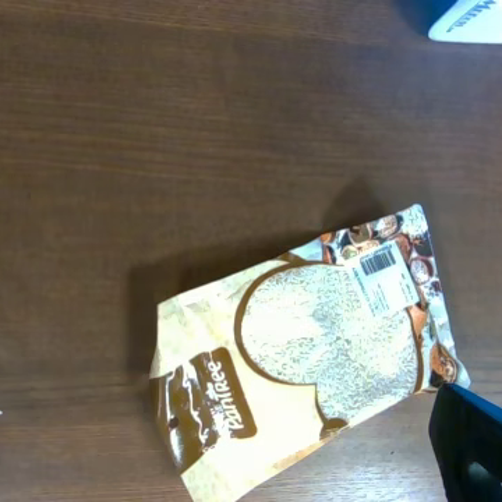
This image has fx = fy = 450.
Sideways, where's the brown pouch at 307,340 compared to the fingertips?
Answer: 7.0 cm right
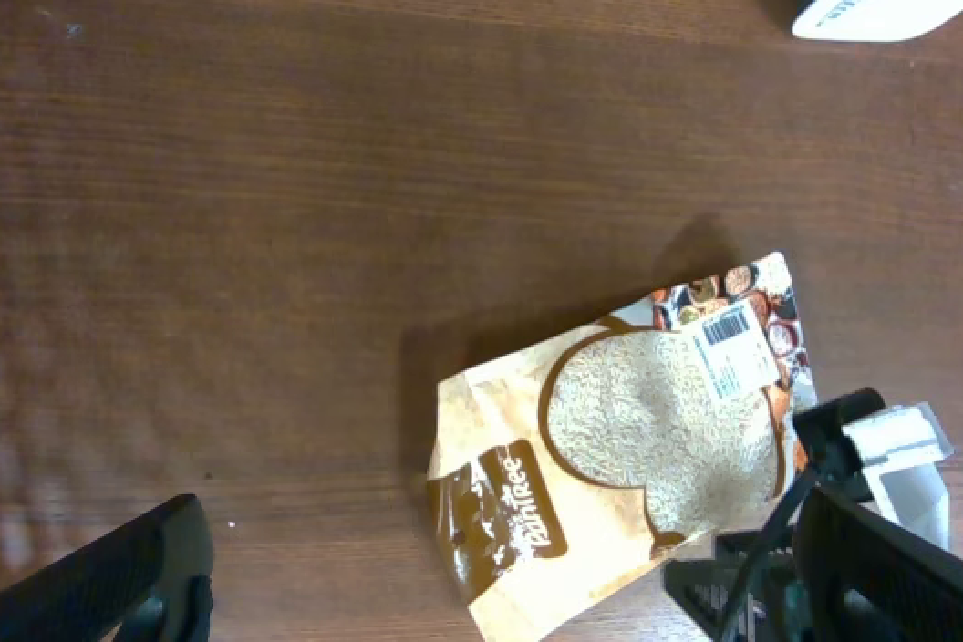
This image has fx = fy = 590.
Sideways, where's the brown pouch at 551,535 compared to the fingertips?
Answer: 2.4 cm right
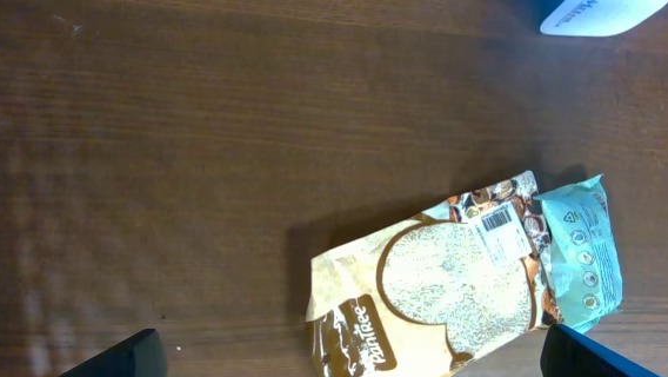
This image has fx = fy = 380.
Sideways, where's the brown pouch at 429,290 compared to the fingertips?
Answer: 6.3 cm right
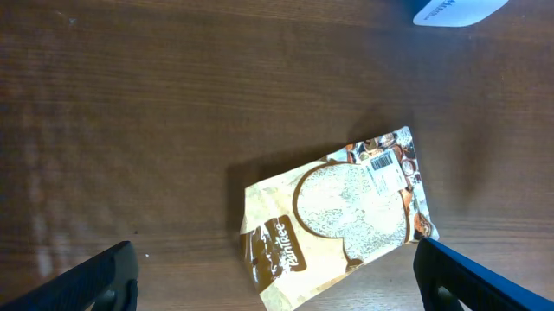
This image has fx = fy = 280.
Sideways, where's the brown pouch at 338,211 compared to the fingertips?
Answer: 7.0 cm right
